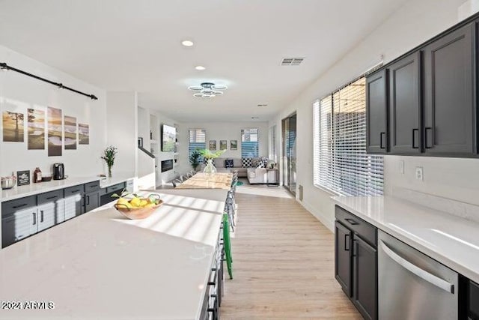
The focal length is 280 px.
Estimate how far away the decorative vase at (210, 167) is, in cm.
596.9
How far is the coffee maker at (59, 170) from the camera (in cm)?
436.3
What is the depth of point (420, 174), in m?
2.382
